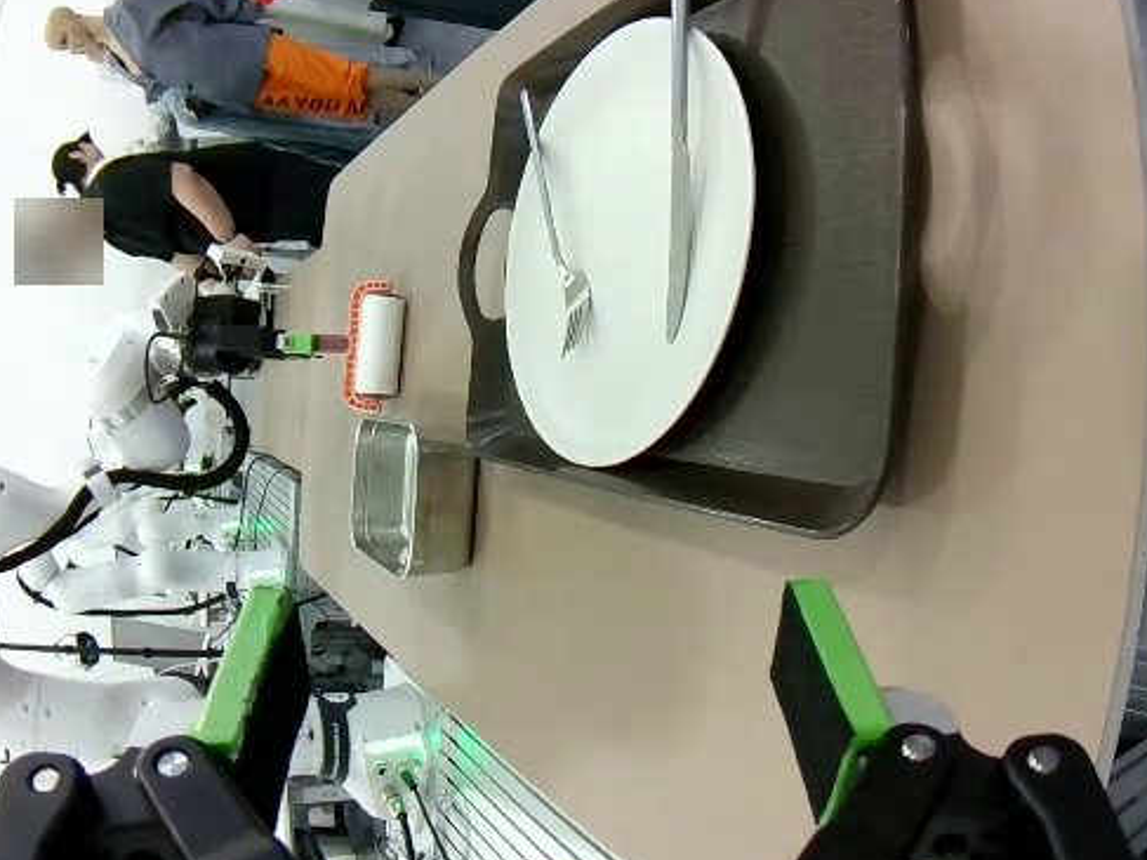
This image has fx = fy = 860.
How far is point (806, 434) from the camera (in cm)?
36.4
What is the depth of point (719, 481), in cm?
40.0
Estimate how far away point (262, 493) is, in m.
2.501
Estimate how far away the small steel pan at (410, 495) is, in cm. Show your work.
Actual span ~ 11.4 cm
Edges: (407, 576), (417, 428)
Apparent span = sqrt((417 - 407)**2 + (576 - 428)**2) = 148 px
Depth = focal length * actual span / apparent span = 860 * 11.4 / 148 = 66.2 cm
